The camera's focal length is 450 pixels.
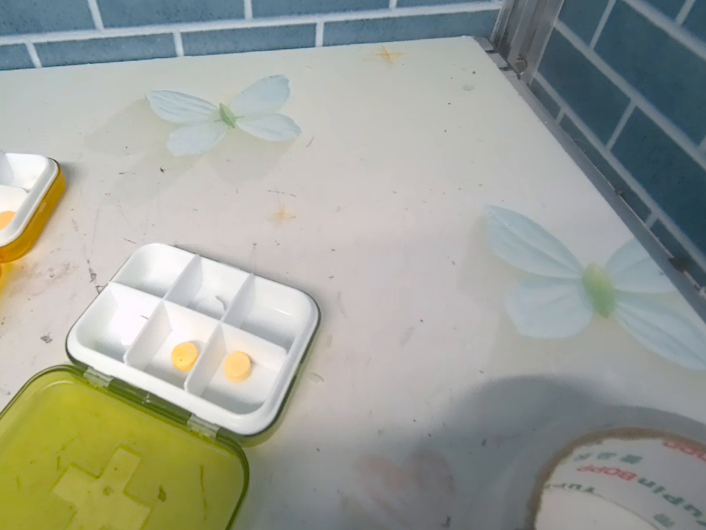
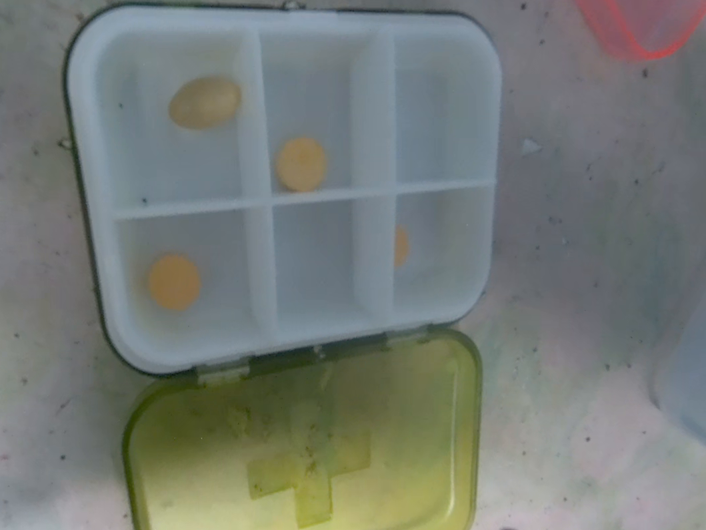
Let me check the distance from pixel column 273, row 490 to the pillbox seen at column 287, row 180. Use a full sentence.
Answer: The actual distance between pixel column 273, row 490 and the pillbox seen at column 287, row 180 is close to 3.2 inches.
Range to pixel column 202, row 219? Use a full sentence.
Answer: Looking through the camera, pixel column 202, row 219 is about 3.9 inches away.
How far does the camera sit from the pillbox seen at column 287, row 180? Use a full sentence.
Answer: The depth at the pillbox seen at column 287, row 180 is 4.0 inches.
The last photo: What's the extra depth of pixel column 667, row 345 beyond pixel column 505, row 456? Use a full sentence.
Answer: The depth offset of pixel column 667, row 345 relative to pixel column 505, row 456 is 1.1 inches.
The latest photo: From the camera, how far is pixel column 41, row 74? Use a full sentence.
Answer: Pixel column 41, row 74 has a depth from the camera of 3.2 inches.
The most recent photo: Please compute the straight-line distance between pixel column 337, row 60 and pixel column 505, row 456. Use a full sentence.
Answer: The actual distance between pixel column 337, row 60 and pixel column 505, row 456 is close to 5.1 inches.
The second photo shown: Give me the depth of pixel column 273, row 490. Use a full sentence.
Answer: The depth at pixel column 273, row 490 is 4.8 inches.
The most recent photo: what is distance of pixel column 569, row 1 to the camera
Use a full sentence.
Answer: The distance between the lens and pixel column 569, row 1 is 5.5 inches.
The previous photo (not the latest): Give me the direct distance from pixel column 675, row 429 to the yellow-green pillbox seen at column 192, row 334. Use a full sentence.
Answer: The real-world distance between pixel column 675, row 429 and the yellow-green pillbox seen at column 192, row 334 is approximately 6.4 inches.
